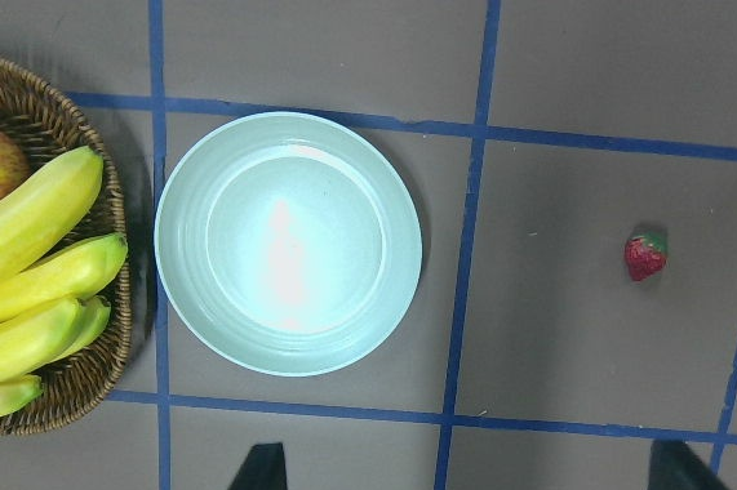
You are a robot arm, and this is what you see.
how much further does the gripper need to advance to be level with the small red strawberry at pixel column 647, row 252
about 0.31 meters

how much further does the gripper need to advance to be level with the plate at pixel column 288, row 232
about 0.31 meters

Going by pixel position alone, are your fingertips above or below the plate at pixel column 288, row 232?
below

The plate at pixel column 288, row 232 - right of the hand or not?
no

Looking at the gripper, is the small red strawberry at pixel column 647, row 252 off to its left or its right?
right

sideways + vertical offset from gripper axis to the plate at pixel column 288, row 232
0.12 meters to the left, then 0.03 meters up

